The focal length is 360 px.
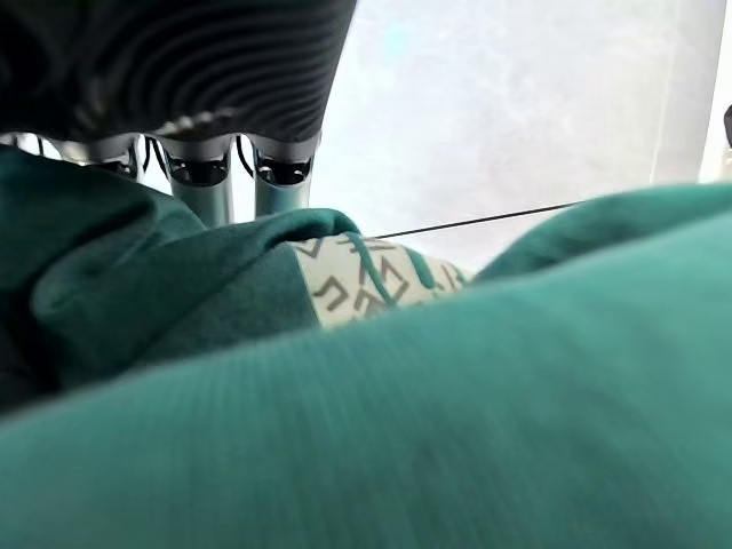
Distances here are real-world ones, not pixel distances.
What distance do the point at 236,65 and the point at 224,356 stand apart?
47mm

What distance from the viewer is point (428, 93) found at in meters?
0.48

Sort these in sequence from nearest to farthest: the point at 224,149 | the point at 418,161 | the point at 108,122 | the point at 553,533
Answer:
the point at 553,533 → the point at 108,122 → the point at 224,149 → the point at 418,161

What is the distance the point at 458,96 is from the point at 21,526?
1.826ft

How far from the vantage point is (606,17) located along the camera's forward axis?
427mm

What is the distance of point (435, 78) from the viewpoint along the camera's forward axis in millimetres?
475

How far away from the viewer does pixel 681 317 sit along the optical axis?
56 millimetres

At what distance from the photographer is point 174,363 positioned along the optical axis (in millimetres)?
70

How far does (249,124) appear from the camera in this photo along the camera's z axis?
0.06m

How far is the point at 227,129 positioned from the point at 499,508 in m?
0.07

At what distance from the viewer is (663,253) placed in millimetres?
66

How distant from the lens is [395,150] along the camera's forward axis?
507 millimetres

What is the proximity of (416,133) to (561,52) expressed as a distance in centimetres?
19.6

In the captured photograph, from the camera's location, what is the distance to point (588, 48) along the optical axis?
17.50 inches

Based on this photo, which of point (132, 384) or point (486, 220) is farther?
point (486, 220)

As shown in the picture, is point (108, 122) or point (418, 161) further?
point (418, 161)

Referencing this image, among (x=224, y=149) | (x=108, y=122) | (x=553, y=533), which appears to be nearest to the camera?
(x=553, y=533)

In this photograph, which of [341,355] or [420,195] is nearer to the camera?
[341,355]

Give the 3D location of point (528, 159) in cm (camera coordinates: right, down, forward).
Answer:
(25.2, -18.4, 50.4)

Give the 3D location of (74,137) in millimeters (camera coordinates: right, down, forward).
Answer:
(-53, -30, 70)

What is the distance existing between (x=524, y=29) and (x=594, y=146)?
0.583 feet

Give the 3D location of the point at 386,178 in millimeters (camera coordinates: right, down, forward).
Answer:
(54, -163, 520)

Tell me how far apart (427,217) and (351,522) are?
523 millimetres
